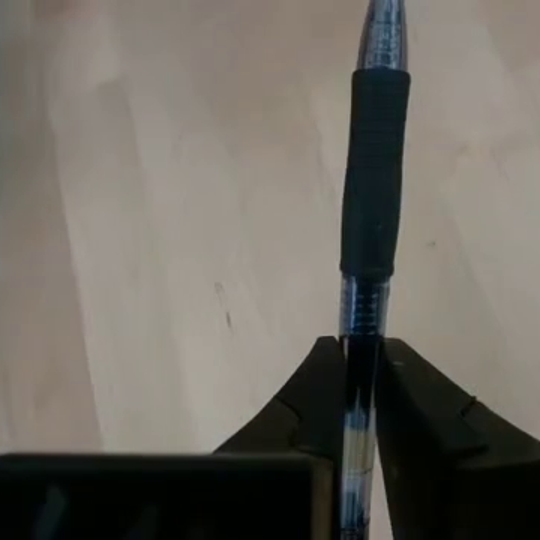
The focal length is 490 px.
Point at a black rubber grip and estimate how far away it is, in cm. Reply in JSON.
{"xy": [381, 84], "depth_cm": 9.2}
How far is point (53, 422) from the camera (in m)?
0.239
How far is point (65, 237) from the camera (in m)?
0.257
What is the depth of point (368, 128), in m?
0.093
